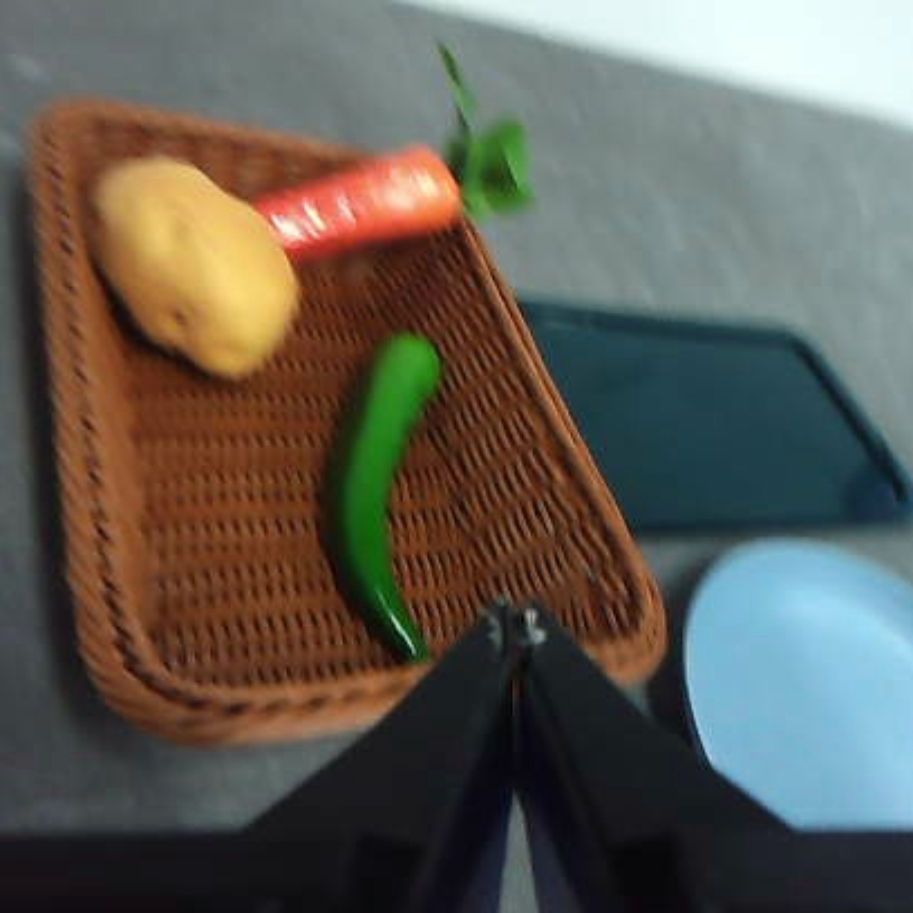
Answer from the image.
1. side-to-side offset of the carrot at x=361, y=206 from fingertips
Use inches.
Left 2.7 inches
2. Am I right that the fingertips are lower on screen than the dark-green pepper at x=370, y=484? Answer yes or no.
Yes
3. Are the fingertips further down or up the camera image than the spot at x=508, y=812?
Up
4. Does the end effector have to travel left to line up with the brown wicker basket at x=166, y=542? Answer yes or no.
Yes
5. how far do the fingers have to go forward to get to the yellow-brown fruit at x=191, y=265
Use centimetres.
26.0 centimetres
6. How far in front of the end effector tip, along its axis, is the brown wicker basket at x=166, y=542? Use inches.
8.1 inches
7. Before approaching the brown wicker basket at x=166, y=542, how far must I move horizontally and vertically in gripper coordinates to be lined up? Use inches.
Left 4.8 inches; down 3.5 inches
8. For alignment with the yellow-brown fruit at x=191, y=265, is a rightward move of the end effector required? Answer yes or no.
No
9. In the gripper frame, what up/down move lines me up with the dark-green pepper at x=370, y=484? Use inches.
Down 3.2 inches
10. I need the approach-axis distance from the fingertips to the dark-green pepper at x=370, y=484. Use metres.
0.238 metres
